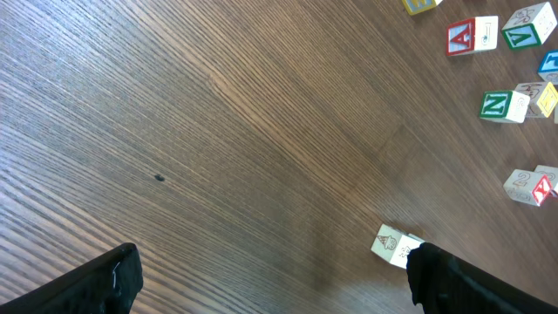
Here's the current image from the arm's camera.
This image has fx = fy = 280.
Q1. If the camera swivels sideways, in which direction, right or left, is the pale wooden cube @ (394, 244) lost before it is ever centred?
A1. left

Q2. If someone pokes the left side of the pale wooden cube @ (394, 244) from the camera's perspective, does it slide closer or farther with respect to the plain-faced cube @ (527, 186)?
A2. closer

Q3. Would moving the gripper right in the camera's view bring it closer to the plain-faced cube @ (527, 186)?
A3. yes

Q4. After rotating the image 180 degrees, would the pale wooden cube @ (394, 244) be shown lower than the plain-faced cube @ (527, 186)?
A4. no

